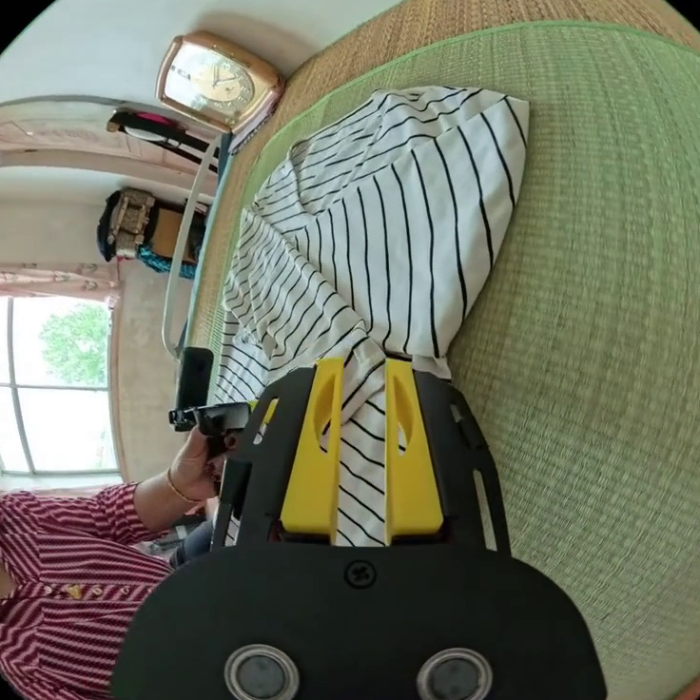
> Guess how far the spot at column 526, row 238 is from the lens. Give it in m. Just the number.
0.138
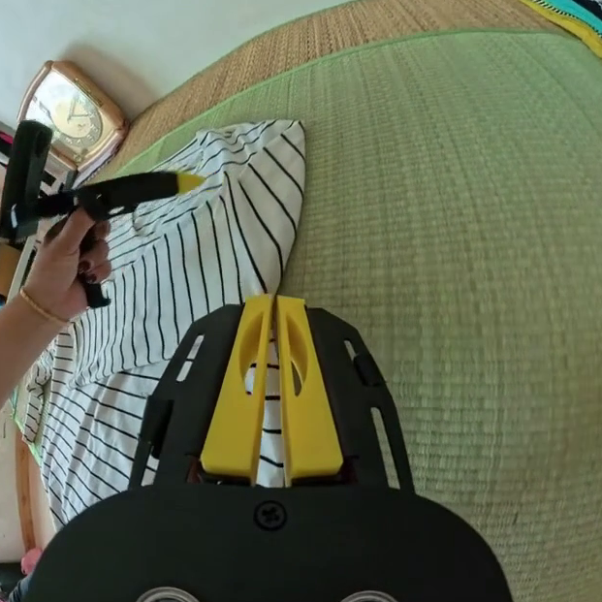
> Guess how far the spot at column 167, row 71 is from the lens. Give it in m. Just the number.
0.476
